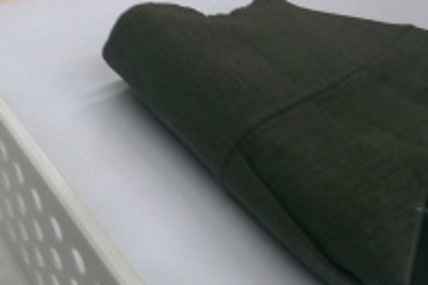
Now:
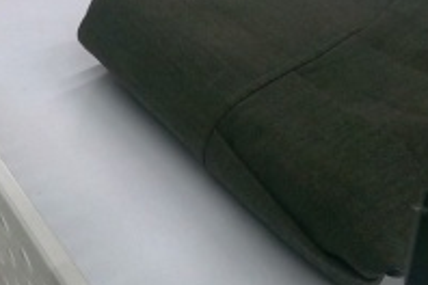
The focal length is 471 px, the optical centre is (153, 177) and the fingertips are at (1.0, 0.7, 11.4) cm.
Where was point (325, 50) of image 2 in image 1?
[337, 82]
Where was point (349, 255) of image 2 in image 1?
[359, 270]
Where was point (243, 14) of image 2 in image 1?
[261, 43]
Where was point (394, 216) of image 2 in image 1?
[402, 237]
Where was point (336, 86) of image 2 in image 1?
[348, 116]
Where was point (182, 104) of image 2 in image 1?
[204, 124]
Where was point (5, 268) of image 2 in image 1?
[43, 270]
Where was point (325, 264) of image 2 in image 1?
[335, 278]
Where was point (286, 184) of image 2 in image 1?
[302, 203]
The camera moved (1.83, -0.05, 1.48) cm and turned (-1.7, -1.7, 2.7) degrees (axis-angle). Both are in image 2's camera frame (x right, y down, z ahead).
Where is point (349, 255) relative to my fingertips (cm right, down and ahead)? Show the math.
Same point in image 1: (359, 270)
Lens distortion: small
With the camera's turn undone = (359, 270) rotated by (1.7, 1.7, -2.7) degrees = (379, 247)
Disparity in x = 379 - 349 = 30 px
Pixels from centre = 379 - 153 = 226 px
Depth = (focal length × move right - pixels from centre × move ahead) / disparity = (471 × 1.83 - 226 × 1.48) / 30 = (861.93 - 334.48) / 30 = 527.45 / 30 = 17.6 cm
Right of the camera = (x - centre x) × depth / focal length = (349 - 153) × 17.6 / 471 = 7.3 cm
Down from the camera = (y - centre y) × depth / focal length = (255 - 177) × 17.6 / 471 = 2.9 cm
From the fingertips = (right, down, depth) - fingertips = (7.3, 2.9, 17.6) - (1.0, 0.7, 11.4) = (6.3, 2.2, 6.2) cm
Between the fingers? no
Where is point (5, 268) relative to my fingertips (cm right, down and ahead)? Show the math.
Same point in image 1: (43, 270)
Lens distortion: small
With the camera's turn undone = (43, 270) rotated by (1.7, 1.7, -2.7) degrees = (62, 260)
Disparity in x = 62 - 5 = 57 px
Pixels from centre = 62 - 153 = -91 px
Depth = (focal length × move right - pixels from centre × move ahead) / disparity = (471 × 1.83 - (-91) × 1.48) / 57 = (861.93 - (-134.68)) / 57 = 996.61 / 57 = 17.5 cm
Right of the camera = (x - centre x) × depth / focal length = (5 - 153) × 17.5 / 471 = -5.5 cm
Down from the camera = (y - centre y) × depth / focal length = (268 - 177) × 17.5 / 471 = 3.4 cm
From the fingertips = (right, down, depth) - fingertips = (-5.5, 3.4, 17.5) - (1.0, 0.7, 11.4) = (-6.5, 2.7, 6.1) cm
Between the fingers? no
